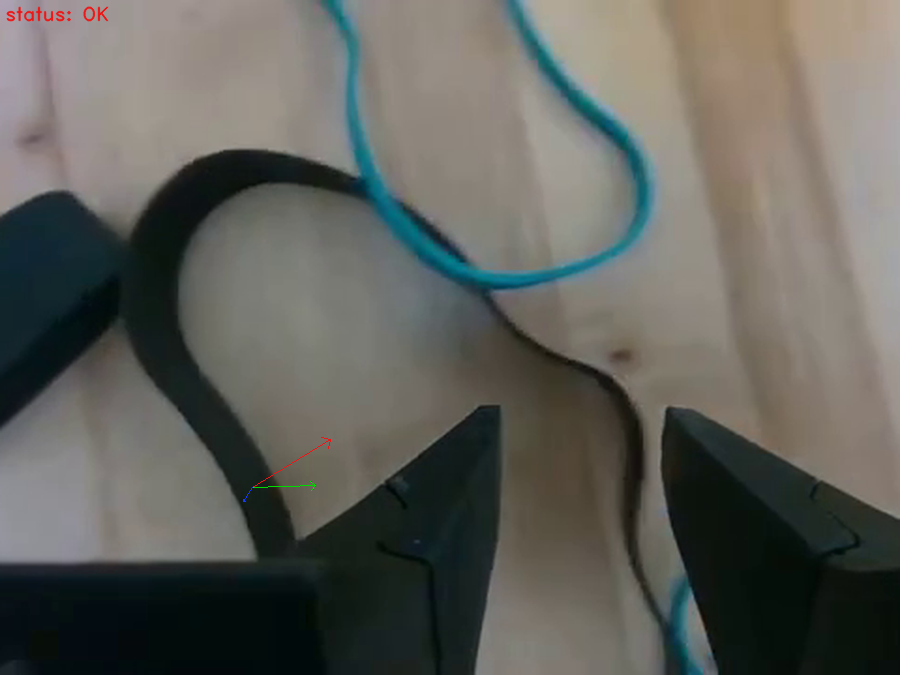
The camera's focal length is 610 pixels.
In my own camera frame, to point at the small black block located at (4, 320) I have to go up.
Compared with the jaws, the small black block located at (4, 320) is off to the left.
